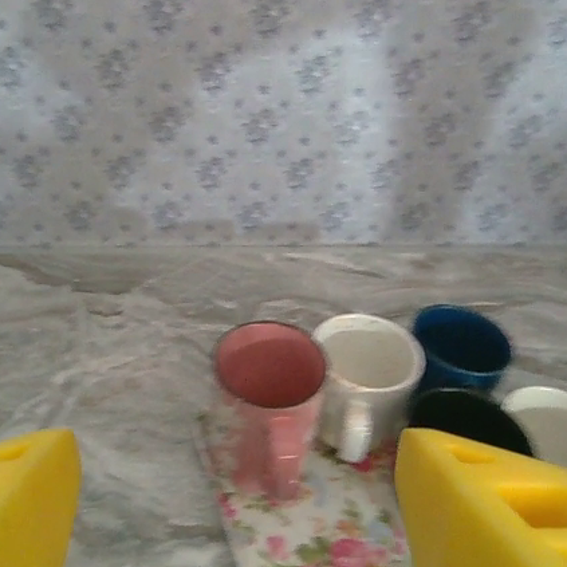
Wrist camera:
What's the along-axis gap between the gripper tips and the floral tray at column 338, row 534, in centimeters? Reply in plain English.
Along the tool axis, the floral tray at column 338, row 534 sits beyond the tool tip by 20.7 cm.
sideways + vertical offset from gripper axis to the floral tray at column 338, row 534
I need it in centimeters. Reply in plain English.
The sideways and vertical offset from the gripper's axis to the floral tray at column 338, row 534 is 8.0 cm to the right and 29.5 cm down.
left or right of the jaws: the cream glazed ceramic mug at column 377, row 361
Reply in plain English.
Relative to the gripper, the cream glazed ceramic mug at column 377, row 361 is on the right.
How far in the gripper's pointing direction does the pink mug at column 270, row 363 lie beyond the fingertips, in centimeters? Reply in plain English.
Looking down the gripper's axis, the fingertips are behind the pink mug at column 270, row 363 by 28.5 cm.
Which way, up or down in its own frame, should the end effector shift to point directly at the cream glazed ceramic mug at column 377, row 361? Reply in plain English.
In the gripper frame, the vertical direction toward the cream glazed ceramic mug at column 377, row 361 is down.
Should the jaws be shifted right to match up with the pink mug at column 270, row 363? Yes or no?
Yes
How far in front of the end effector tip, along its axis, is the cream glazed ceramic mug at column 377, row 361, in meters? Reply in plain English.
The along-axis distance from the fingertips to the cream glazed ceramic mug at column 377, row 361 works out to 0.322 m.
